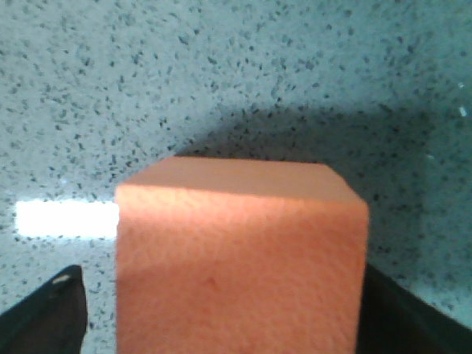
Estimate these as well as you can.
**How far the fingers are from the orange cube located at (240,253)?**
26 mm.

